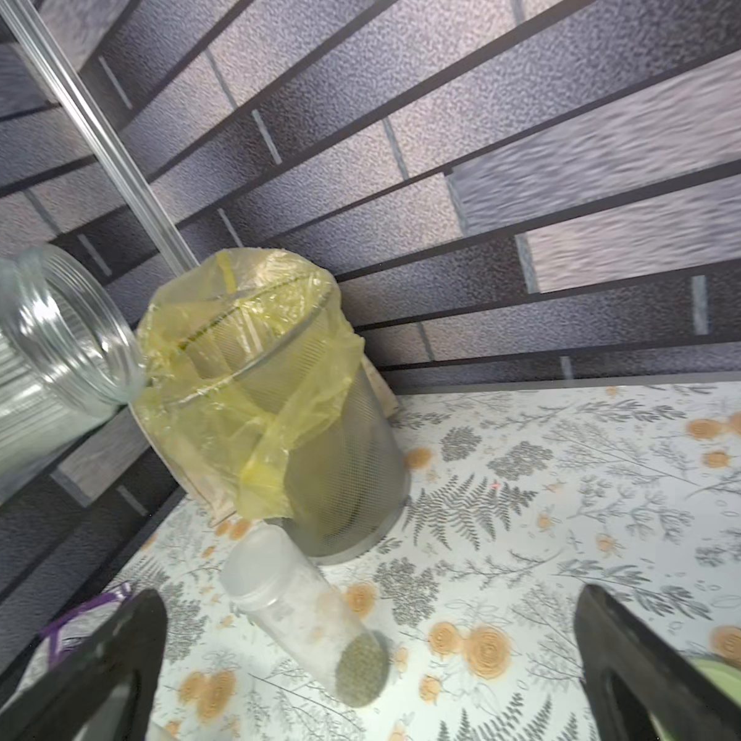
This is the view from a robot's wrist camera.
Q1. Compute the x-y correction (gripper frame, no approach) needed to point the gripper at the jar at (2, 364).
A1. 0.146 meters to the left, 0.017 meters up

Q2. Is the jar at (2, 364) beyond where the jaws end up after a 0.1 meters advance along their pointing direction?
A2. no

